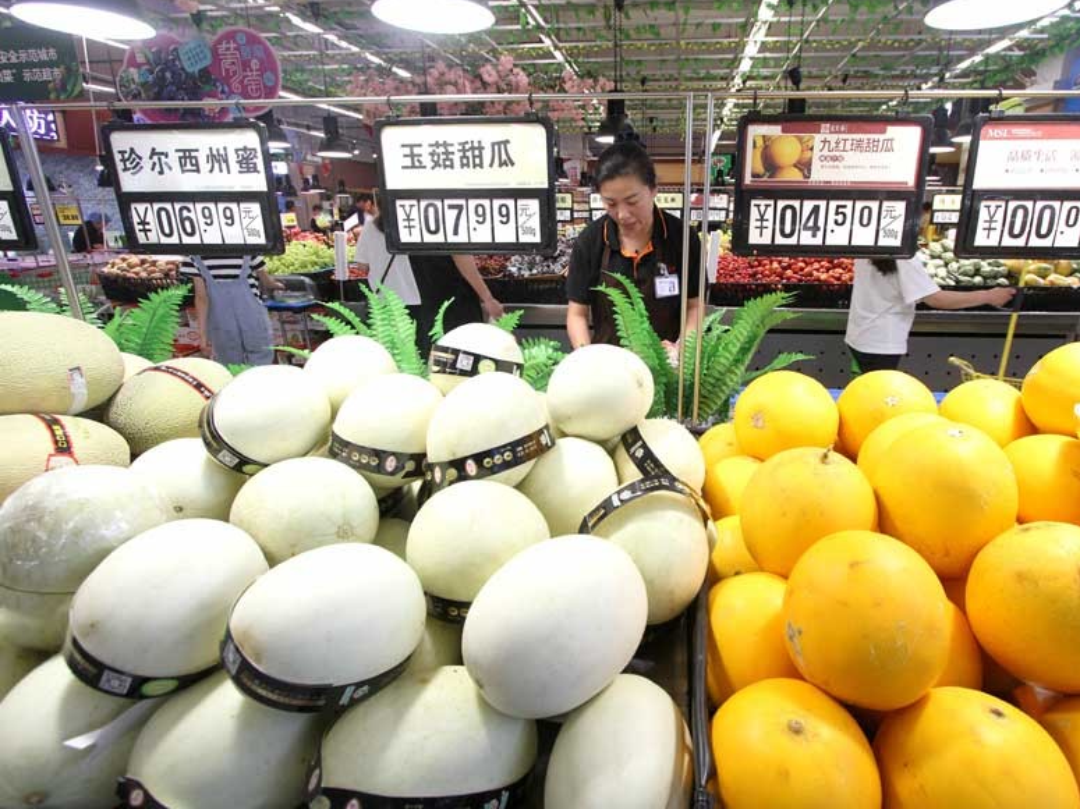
The white melon located at column 165, row 599: how wide?
[A] 12 cm
[B] 6 cm
A
Find the real distance, not the image one, between the black label band on melon located at column 298, row 691 and the white melon located at column 165, row 599.
[A] 3 cm
[B] 6 cm
[C] 14 cm
C
Of the black label band on melon located at column 298, row 691 and the price sign located at column 1063, row 185, which sits deeper in the scene?
[A] the price sign
[B] the black label band on melon
A
